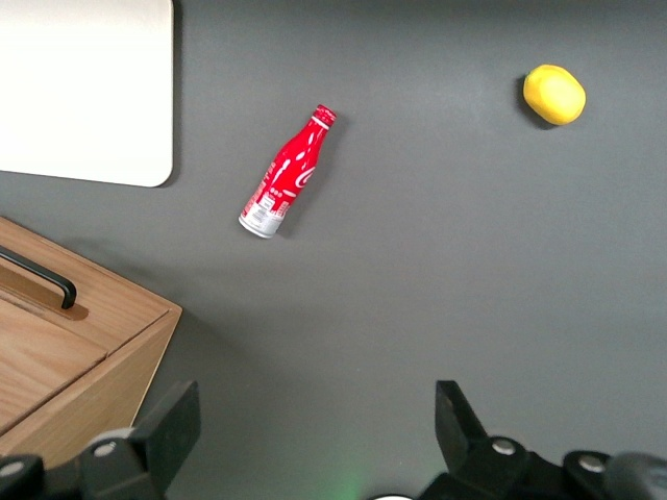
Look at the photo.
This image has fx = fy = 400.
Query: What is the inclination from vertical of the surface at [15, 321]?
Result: Approx. 1°
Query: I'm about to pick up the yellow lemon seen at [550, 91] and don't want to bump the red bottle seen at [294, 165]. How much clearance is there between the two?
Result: Approx. 23.3 cm
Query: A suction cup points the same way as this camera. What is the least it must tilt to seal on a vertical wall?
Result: Approx. 76°
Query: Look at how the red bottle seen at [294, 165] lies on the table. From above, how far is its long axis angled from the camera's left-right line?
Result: Approx. 56°
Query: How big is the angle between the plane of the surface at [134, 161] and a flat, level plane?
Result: Approx. 0°
